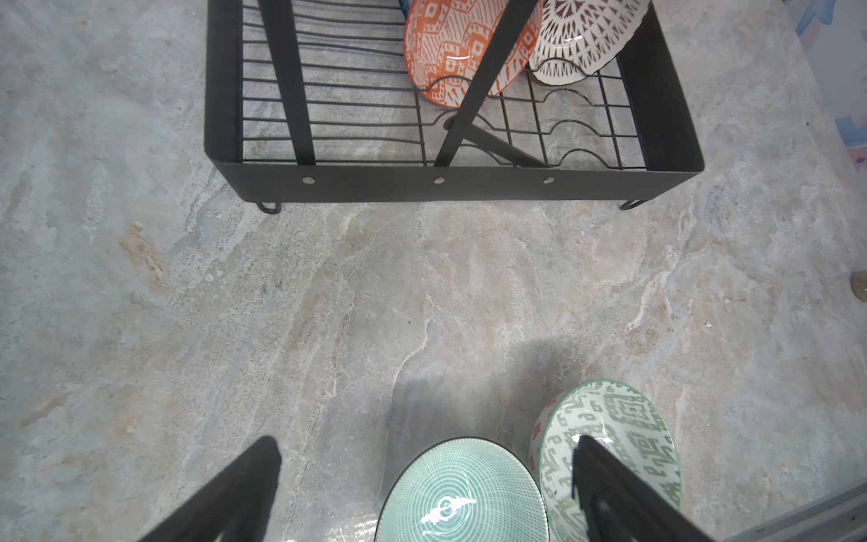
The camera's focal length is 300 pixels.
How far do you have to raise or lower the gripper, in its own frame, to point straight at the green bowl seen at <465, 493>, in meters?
Go 0.146 m down.
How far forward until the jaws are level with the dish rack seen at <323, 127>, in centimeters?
Around 25.2 cm forward.
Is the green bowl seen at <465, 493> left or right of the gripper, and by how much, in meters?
0.030 m to the right or so.
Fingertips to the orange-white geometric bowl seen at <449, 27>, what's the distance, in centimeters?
roughly 33.3 cm
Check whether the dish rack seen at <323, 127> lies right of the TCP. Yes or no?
no
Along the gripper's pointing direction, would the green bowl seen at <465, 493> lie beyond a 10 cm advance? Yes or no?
no
